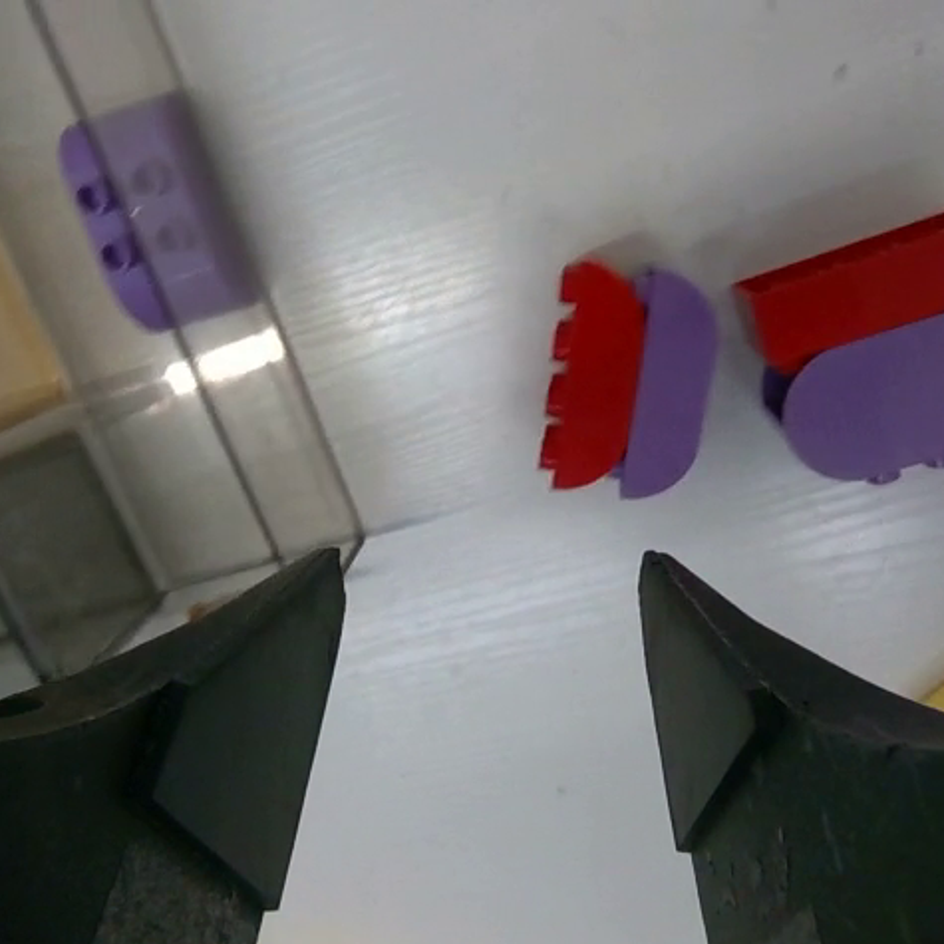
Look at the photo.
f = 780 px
Which would be the incorrect pick if the instruction was 'take the one on the left in this view', the rounded purple plastic lego brick @ (923, 392) or the small purple brick @ (163, 233)?
the rounded purple plastic lego brick
Is it wrong to say the rounded purple plastic lego brick @ (923, 392) isn't to the left of the small purple brick @ (163, 233)?
no
